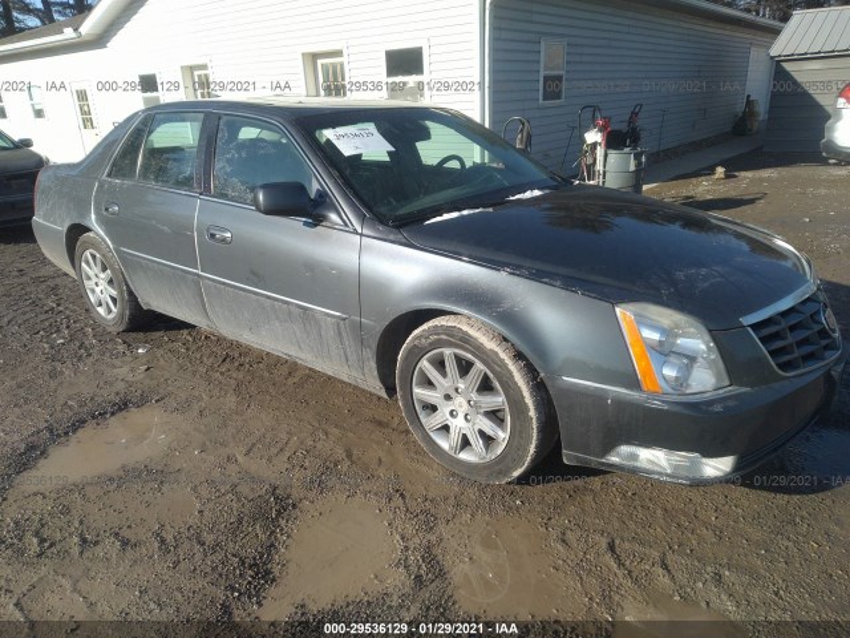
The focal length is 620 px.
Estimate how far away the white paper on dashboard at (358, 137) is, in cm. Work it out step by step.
Edge pixels: (321, 130), (394, 150)
Physical size ≈ 40.2 cm
Apparent size = √((394 − 321)² + (150 − 130)²) = 76 px
Depth = focal length × physical size / apparent size = 620 × 40.2 / 76 = 327.9 cm
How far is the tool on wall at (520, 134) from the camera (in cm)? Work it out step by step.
Edge pixels: (519, 116), (519, 149)
Physical size ≈ 27.7 cm
Apparent size = 149 − 116 = 33 px
Depth = focal length × physical size / apparent size = 620 × 27.7 / 33 = 520.4 cm
